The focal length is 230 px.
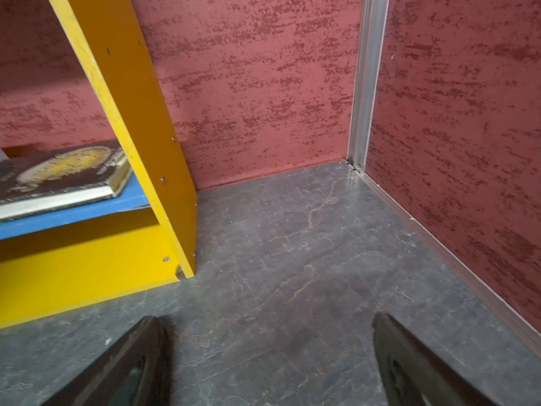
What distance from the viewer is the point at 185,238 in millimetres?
329

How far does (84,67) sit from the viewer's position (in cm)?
17.3

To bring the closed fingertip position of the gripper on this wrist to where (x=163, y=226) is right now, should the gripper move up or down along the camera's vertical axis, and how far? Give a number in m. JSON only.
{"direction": "up", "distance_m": 0.023}

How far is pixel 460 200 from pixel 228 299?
0.369 meters

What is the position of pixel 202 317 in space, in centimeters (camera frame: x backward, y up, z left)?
(-28.9, -13.6, 8.8)

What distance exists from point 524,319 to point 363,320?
0.216 metres

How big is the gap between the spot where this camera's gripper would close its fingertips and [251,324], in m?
0.204

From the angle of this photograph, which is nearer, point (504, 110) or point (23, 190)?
point (23, 190)

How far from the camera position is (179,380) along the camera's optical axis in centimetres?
24.0

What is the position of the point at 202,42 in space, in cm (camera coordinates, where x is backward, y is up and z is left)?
(-39.1, 26.5, 12.2)

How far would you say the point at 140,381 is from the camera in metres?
0.085

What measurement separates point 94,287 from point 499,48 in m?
0.600

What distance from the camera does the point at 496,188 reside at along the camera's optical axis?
0.303 meters

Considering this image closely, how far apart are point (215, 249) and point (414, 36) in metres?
0.456

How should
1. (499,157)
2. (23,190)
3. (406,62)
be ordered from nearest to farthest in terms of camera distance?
(23,190)
(499,157)
(406,62)

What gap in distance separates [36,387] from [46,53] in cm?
44.3

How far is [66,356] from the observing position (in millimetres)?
268

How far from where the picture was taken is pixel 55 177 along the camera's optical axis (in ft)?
0.839

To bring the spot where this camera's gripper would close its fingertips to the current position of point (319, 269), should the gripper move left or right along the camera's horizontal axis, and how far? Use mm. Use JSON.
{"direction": "right", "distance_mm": 72}

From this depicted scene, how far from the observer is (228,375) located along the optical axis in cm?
24.1

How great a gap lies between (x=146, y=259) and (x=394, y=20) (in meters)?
0.567

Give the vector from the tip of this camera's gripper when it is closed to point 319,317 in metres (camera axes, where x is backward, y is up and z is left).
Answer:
(-0.183, -0.079, -0.061)

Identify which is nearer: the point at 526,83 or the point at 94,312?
the point at 526,83

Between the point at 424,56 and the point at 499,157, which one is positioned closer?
the point at 499,157

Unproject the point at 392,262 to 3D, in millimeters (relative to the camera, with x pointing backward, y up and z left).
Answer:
(-328, -77, -171)

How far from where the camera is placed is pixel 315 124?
531mm

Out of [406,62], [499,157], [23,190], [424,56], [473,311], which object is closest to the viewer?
[23,190]
